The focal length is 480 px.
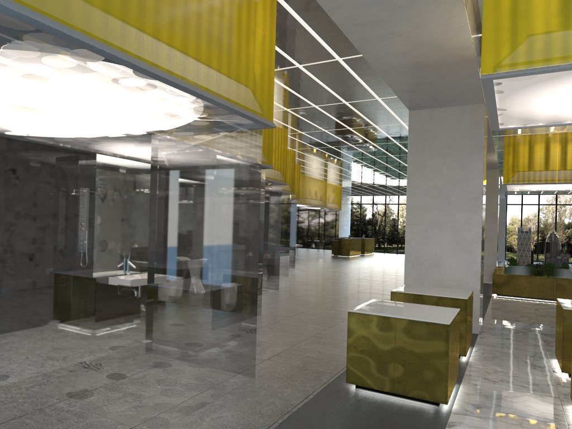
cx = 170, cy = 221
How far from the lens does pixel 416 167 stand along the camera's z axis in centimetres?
1189

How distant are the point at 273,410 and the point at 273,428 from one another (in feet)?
1.78

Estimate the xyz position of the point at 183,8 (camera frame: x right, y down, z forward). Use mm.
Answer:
(158, -2384, 5320)

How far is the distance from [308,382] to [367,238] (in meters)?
41.5

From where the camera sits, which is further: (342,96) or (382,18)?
(342,96)

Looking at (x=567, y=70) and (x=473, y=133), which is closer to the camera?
(x=567, y=70)

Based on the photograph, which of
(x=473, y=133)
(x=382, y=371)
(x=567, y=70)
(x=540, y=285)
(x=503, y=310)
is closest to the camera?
(x=567, y=70)

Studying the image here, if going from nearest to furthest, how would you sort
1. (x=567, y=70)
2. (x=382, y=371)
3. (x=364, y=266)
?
(x=567, y=70) < (x=382, y=371) < (x=364, y=266)

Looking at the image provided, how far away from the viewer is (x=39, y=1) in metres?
3.73

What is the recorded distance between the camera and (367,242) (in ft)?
148

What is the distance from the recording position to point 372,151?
2157 centimetres

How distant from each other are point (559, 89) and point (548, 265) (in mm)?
14807

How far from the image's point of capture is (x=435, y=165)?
11651 millimetres

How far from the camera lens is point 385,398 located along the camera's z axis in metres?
6.62

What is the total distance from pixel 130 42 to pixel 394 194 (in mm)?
48397

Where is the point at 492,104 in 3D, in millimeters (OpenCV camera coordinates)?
(4485, -1624, 6615)

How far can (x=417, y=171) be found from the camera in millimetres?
11881

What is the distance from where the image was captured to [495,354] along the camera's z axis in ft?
30.2

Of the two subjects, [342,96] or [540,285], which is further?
[540,285]

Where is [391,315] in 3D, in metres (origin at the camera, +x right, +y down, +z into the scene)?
(3.08, 1.30, 6.64)

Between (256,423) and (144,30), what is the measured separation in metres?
4.56

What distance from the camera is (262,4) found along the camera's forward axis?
6945 mm

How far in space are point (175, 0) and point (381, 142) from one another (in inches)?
650
